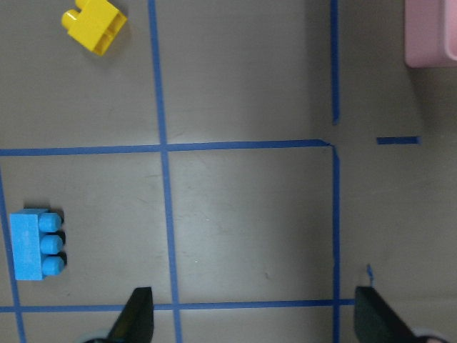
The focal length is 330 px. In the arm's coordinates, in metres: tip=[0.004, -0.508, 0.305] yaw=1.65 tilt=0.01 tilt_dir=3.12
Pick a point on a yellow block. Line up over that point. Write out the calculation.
Yellow block: pixel (94, 26)
Where the gripper would land: (240, 190)
Offset right in the image ~ -0.178 m
Offset up in the image ~ 0.217 m
Image right, in the arm's axes = (cos(yaw), sin(yaw)) = (cos(1.65), sin(1.65)) = (-0.079, 0.997)
Image up, in the arm's axes = (-sin(yaw), cos(yaw)) = (-0.997, -0.079)
Move = offset right * image right + offset up * image up = -0.178 * (-0.079, 0.997) + 0.217 * (-0.997, -0.079) = (-0.202, -0.195) m
New position = tip + move = (0.004, -0.508) + (-0.202, -0.195) = (-0.198, -0.703) m
Distance to move = sqrt((-0.202)**2 + (-0.195)**2) = 0.281 m
Lined up already (within 0.02 m)? 0.281 >= 0.02, so no
